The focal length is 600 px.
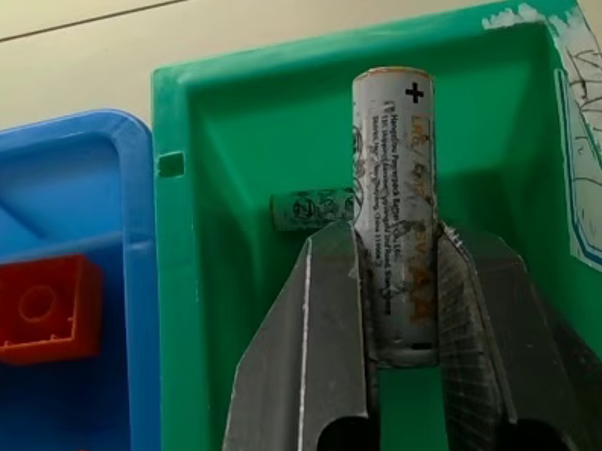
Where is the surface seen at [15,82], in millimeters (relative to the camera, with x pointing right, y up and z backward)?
(-131, 66, -274)

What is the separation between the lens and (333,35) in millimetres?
165

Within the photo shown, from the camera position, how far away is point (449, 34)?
15.6cm

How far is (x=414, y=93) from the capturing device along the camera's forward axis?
9.7 centimetres

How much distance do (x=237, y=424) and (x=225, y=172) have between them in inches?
5.10

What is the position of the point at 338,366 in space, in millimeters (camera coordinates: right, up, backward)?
(4, -15, -63)

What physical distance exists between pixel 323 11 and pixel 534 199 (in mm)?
146

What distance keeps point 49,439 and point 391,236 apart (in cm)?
16.0

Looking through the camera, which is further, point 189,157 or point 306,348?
point 189,157

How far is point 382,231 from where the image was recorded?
9.0 cm

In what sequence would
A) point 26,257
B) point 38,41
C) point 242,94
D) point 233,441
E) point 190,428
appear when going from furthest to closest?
point 38,41, point 26,257, point 242,94, point 190,428, point 233,441

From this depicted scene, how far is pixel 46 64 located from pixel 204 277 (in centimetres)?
18.5

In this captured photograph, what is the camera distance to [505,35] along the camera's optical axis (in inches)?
6.12

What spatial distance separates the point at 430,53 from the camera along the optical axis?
159 millimetres

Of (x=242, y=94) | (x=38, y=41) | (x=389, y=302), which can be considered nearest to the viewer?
(x=389, y=302)

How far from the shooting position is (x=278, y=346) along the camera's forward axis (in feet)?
0.22

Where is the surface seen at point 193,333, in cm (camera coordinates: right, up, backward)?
(-2.4, -2.4, -13.6)

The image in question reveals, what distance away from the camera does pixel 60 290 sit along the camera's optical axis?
20.8 centimetres

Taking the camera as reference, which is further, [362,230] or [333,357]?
[362,230]

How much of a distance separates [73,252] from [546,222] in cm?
16.4

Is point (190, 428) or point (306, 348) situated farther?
point (190, 428)

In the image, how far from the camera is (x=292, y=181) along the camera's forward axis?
202 mm
